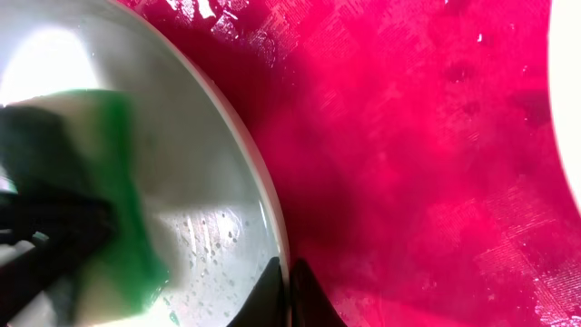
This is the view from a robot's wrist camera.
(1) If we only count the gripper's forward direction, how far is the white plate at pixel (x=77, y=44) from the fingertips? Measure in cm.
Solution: 4.6
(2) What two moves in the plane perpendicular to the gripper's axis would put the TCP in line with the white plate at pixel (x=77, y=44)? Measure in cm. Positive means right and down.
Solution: -7.9, -6.6
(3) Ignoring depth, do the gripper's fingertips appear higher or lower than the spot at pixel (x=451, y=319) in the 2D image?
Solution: higher
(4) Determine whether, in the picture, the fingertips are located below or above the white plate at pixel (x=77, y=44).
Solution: below
